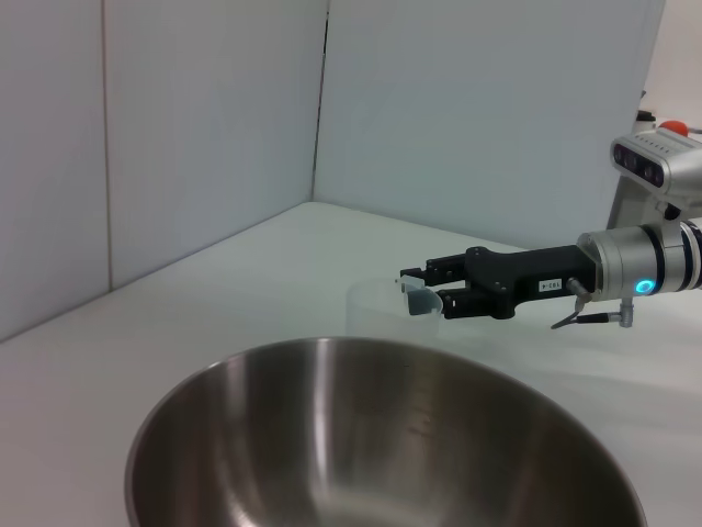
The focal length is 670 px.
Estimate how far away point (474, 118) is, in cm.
85.9
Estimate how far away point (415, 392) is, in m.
0.395
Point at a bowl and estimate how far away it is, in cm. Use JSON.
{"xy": [330, 433], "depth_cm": 39.0}
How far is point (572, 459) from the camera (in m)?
0.333
